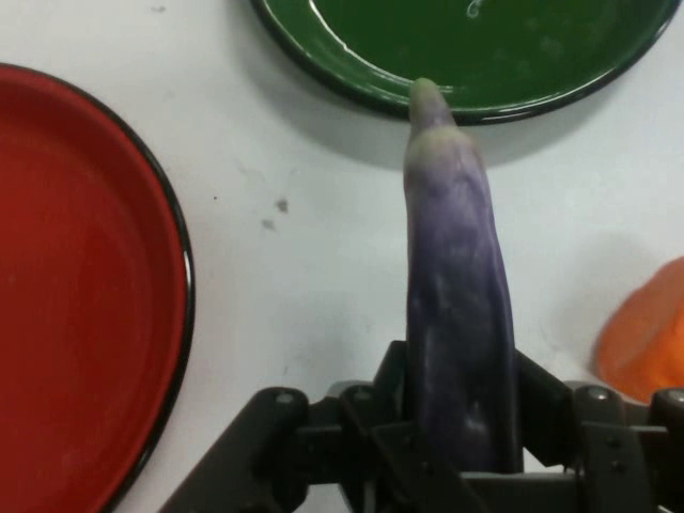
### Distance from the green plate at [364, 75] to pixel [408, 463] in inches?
9.8

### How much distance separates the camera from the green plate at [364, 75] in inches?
12.6

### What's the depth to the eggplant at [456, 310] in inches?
6.1

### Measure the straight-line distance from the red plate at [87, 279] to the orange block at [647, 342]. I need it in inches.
9.8

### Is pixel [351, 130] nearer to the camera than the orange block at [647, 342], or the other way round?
orange block at [647, 342]

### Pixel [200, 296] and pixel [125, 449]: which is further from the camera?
pixel [200, 296]

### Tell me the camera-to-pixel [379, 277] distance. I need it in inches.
12.1

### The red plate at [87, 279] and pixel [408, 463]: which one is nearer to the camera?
pixel [408, 463]

